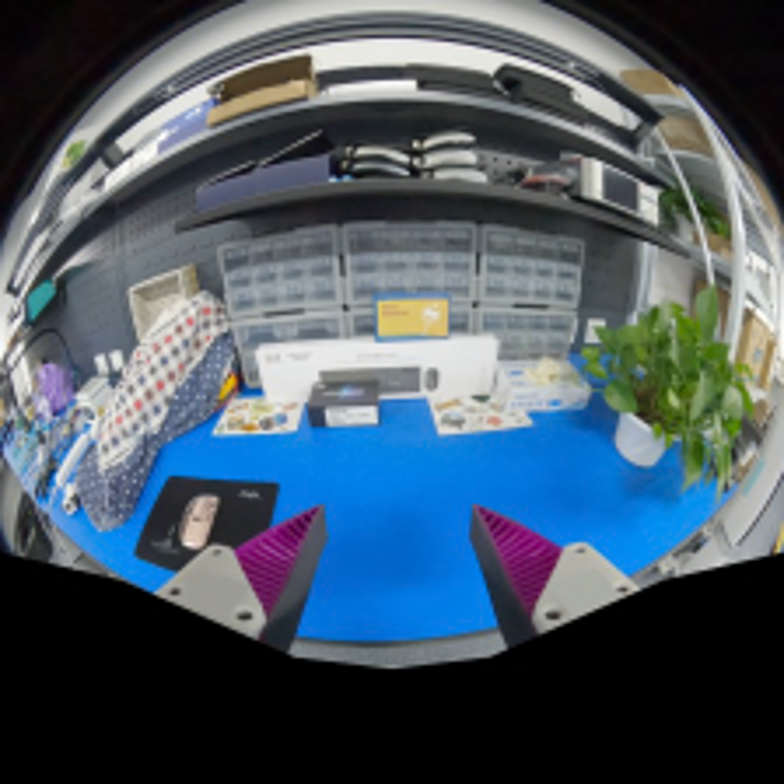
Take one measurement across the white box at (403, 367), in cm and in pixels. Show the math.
Real size: about 53.5 cm
Edge pixels: (261, 372), (495, 365)
Apparent size = sqrt((495 - 261)^2 + (372 - 365)^2) = 234 px
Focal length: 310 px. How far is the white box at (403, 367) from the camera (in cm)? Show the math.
Distance = focal length * real size / apparent size = 310 * 53.5 / 234 = 70.9 cm
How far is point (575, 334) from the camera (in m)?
0.87
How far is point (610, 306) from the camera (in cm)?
81.6
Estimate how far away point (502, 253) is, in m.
0.60
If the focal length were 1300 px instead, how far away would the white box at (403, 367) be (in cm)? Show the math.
Distance = focal length * real size / apparent size = 1300 * 53.5 / 234 = 297.2 cm
